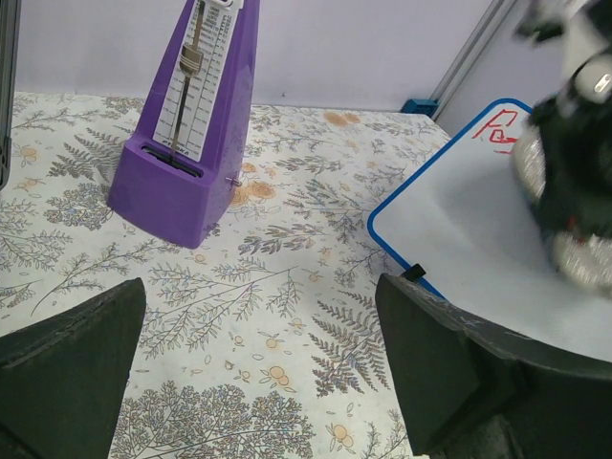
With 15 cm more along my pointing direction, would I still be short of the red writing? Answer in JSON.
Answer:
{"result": true}
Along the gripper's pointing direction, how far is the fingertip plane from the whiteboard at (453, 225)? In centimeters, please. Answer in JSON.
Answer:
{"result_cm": 18.9}
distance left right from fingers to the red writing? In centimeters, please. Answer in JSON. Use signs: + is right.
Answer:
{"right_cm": 25.1}
